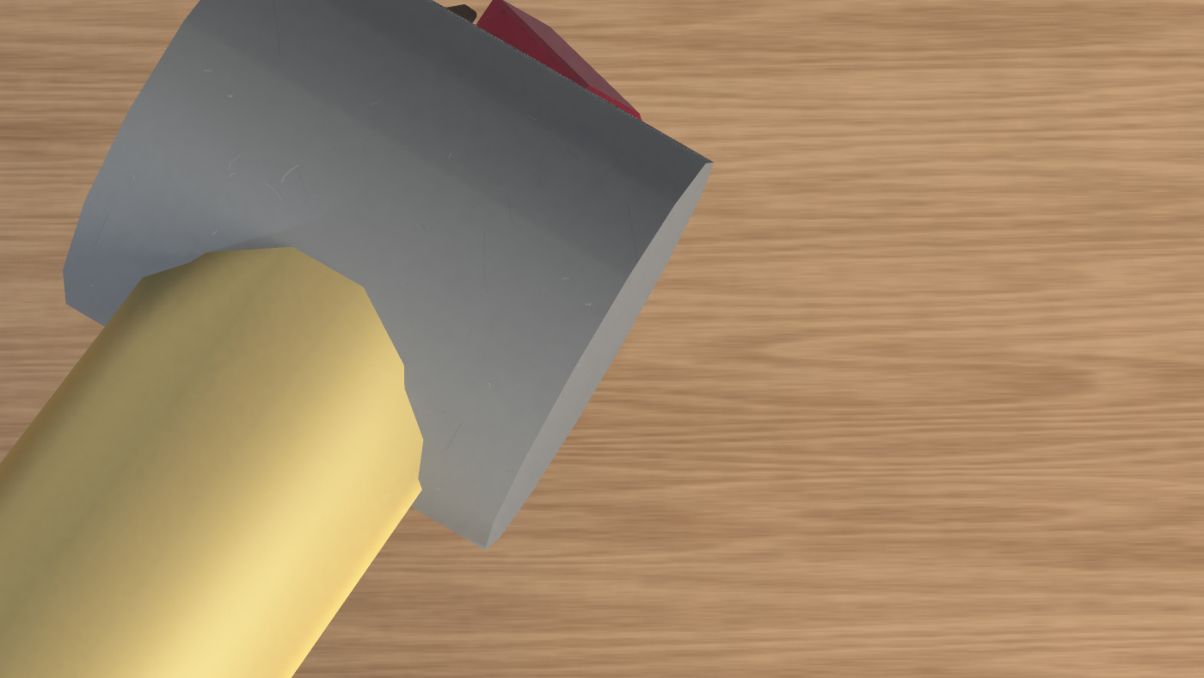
<question>Is the spot at pixel (x=518, y=119) further away from the camera than the spot at pixel (x=1046, y=472)? Return a boolean.</question>
<answer>false</answer>
<question>Depth check: which is nearer the camera, the spot at pixel (x=1191, y=315) or the spot at pixel (x=486, y=252)?</question>
<answer>spot at pixel (x=486, y=252)</answer>
<question>Estimate depth: the spot at pixel (x=1073, y=357). Report lengths in m. Leave out the unit.</question>
<answer>2.00</answer>
<question>Find the depth of the spot at pixel (x=89, y=323). Report lengths in m. Leave out the unit.</question>
<answer>2.00</answer>
<question>What distance is there between the spot at pixel (x=1073, y=357) and the spot at pixel (x=486, y=252)? Report lengths in m. Leave out the unit.</question>
<answer>1.40</answer>
<question>The spot at pixel (x=1046, y=472) from the spot at pixel (x=1191, y=315), distance? Report lengths in m. Leave out the unit.</question>
<answer>0.12</answer>
<question>Give me the range from the camera to the spot at pixel (x=869, y=317). Report lengths in m. Leave out the unit.</question>
<answer>2.00</answer>
